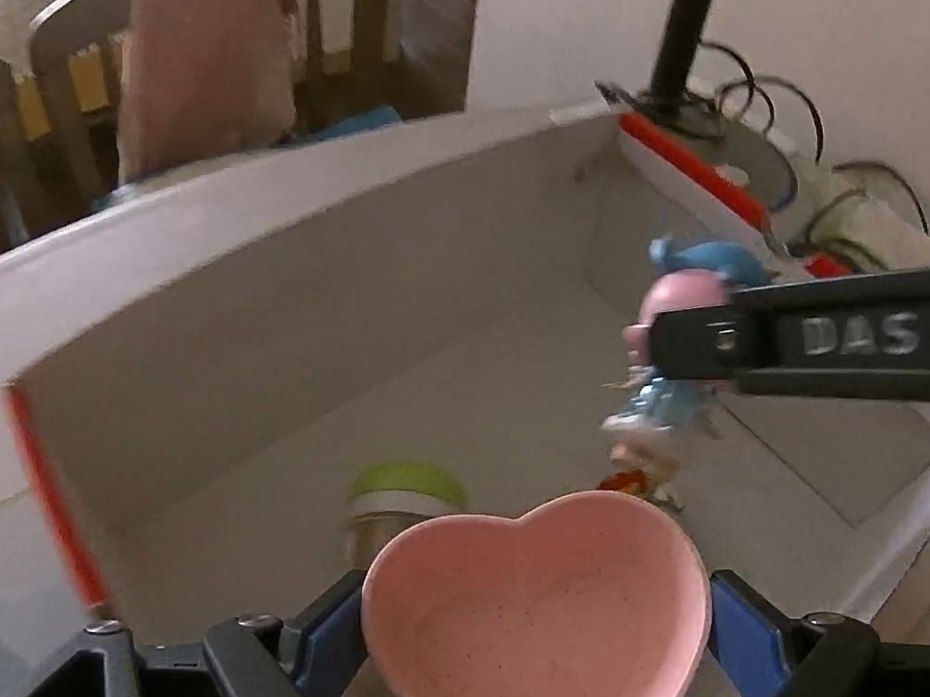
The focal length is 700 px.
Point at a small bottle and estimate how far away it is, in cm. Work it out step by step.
Pixel: (390, 496)
Opposite edges: (348, 531), (447, 470)
Size in pixels = sqrt((447 - 348)^2 + (531 - 470)^2) = 116 px
Real size: about 4.2 cm
Distance = focal length * real size / size in pixels = 700 * 4.2 / 116 = 25.3 cm
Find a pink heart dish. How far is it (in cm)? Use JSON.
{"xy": [545, 639], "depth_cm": 13.5}
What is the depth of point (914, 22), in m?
0.422
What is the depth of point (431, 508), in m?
0.235
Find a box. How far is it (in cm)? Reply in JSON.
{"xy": [447, 312], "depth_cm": 31.0}
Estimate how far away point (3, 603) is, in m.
0.222
